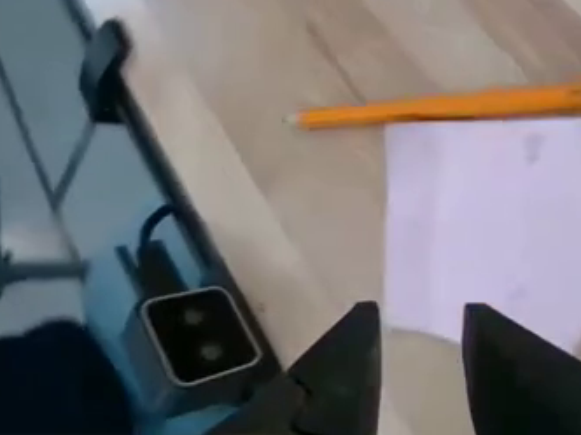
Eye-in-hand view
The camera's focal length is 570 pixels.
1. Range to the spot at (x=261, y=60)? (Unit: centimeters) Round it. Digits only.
26
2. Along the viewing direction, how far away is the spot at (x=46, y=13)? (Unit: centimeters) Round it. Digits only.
43
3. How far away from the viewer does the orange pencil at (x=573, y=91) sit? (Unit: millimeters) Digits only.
156
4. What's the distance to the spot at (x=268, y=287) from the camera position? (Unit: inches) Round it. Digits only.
10
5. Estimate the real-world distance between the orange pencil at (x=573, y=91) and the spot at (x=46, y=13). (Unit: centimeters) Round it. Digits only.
39
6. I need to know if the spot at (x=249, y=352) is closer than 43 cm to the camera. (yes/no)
Yes.
